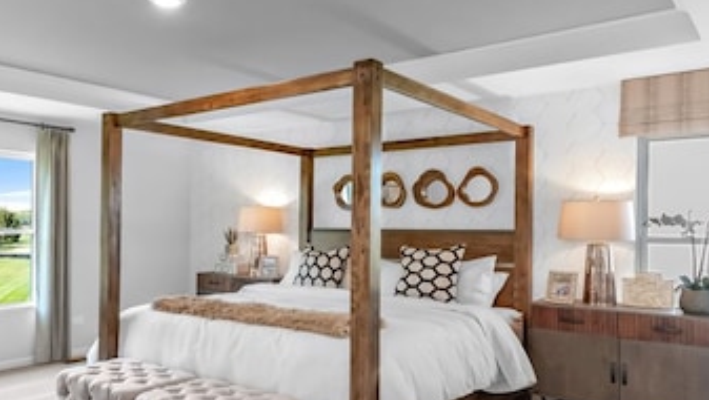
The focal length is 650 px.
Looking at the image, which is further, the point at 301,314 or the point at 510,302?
the point at 510,302

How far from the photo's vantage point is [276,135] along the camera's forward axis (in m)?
6.85

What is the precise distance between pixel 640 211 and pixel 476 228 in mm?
1145

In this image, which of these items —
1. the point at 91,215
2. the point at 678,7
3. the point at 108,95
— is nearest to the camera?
the point at 678,7

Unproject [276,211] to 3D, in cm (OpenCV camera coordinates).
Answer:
(-81, 12, 654)

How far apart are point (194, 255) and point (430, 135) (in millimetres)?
3182

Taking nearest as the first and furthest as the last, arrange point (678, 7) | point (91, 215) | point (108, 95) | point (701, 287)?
point (678, 7)
point (701, 287)
point (108, 95)
point (91, 215)

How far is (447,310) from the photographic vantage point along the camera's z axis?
4404 mm

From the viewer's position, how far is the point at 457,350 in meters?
3.89

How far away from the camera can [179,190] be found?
7.32m

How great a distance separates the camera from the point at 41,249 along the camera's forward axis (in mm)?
5586

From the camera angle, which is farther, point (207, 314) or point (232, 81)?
point (232, 81)

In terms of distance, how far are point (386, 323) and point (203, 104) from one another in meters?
1.65

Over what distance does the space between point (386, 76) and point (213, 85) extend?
235 centimetres

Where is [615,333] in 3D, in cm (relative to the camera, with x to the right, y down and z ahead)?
(165, 89, 454)

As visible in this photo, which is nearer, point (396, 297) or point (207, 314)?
point (207, 314)

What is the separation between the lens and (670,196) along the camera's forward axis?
4979 millimetres

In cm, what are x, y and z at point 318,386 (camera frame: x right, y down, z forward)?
(-18, 94, 320)

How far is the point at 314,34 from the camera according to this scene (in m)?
3.95

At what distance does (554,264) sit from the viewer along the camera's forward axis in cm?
523

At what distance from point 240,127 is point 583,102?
3229 millimetres

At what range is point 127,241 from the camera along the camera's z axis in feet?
21.7

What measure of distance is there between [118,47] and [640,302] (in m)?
3.80
